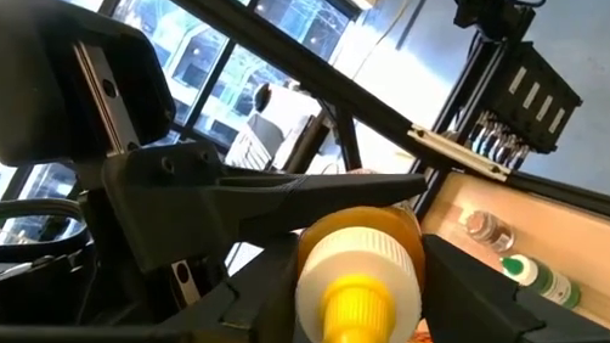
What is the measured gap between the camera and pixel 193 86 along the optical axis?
3.351 meters

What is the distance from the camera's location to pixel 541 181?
1.616 feet

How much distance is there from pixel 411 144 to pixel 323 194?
50.3 centimetres

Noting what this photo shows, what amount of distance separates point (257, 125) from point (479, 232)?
1.044 meters

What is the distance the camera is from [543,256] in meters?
0.449

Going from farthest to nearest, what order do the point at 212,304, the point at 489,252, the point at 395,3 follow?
the point at 395,3 > the point at 489,252 > the point at 212,304

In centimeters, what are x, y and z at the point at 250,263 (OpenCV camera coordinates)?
(-1.2, 2.0, 8.4)

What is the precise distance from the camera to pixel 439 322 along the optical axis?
3.36 inches

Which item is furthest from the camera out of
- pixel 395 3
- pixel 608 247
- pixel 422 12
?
pixel 395 3

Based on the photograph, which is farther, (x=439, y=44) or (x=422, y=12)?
(x=422, y=12)

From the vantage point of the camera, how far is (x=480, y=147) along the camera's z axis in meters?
0.658

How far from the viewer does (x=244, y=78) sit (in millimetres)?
3411

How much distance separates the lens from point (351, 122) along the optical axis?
0.556 m

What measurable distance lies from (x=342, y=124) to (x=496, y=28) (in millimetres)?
316

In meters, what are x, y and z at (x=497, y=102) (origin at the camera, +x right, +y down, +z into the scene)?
(0.313, -0.112, 0.628)

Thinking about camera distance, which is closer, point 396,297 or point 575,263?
point 396,297

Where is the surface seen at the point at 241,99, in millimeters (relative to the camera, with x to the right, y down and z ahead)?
(-548, -622, 3440)

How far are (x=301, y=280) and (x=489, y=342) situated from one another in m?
0.037

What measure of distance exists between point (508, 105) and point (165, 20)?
3.126 metres

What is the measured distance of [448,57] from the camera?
221.5 cm

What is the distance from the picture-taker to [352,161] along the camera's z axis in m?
0.572

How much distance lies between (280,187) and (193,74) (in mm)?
3425

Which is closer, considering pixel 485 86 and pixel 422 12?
pixel 485 86
